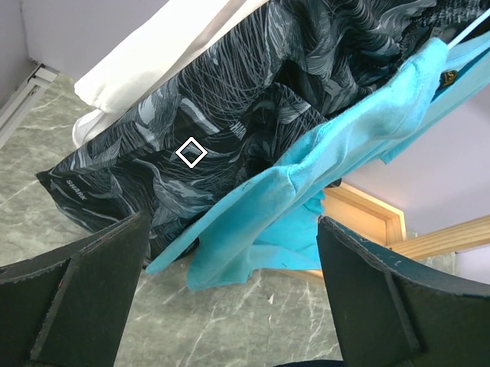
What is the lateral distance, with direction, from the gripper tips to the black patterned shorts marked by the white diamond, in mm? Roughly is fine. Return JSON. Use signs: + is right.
{"right_mm": -32}
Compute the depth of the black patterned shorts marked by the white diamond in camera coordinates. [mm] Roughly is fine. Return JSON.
{"result_mm": 211}
